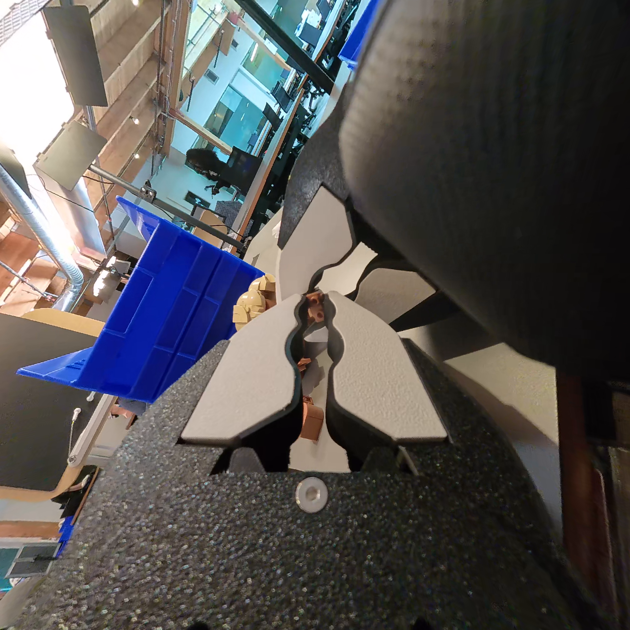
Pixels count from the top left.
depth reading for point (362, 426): 6.6 centimetres
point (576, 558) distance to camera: 8.6 centimetres
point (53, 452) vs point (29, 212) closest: Point (53, 452)
